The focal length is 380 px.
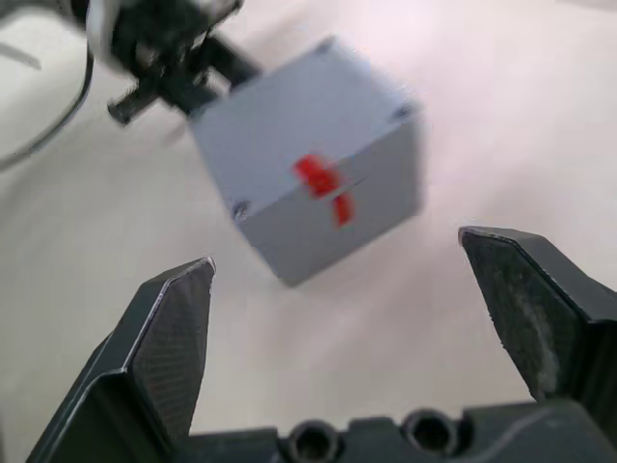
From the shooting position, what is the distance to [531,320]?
0.239 ft

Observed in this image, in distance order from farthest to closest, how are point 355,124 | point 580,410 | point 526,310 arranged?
point 355,124, point 526,310, point 580,410

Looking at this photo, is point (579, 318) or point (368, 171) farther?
point (368, 171)

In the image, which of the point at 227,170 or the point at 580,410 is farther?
the point at 227,170

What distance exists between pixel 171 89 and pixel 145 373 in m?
0.18

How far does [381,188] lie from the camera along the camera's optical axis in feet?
0.50

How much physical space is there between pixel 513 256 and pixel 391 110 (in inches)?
3.10

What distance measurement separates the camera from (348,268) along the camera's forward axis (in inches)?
6.59

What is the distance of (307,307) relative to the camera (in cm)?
16.2

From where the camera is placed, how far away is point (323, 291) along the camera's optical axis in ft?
0.54

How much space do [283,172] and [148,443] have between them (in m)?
0.09

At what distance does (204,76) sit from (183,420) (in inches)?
8.30

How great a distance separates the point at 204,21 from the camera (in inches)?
7.94

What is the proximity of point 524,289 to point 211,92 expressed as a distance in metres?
0.18

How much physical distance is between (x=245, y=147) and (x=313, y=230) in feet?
0.14

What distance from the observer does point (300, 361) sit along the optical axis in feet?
0.49

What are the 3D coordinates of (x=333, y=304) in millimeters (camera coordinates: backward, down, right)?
(-159, 31, 11)

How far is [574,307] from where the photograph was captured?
62 millimetres

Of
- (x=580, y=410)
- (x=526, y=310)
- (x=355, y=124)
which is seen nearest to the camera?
(x=580, y=410)

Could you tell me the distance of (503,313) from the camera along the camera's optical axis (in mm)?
84

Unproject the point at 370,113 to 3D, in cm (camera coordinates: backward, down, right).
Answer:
(-14.0, -4.3, 2.4)

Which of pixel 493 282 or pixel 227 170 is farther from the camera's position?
pixel 227 170

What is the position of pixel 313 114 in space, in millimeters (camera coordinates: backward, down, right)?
(-149, -46, 3)
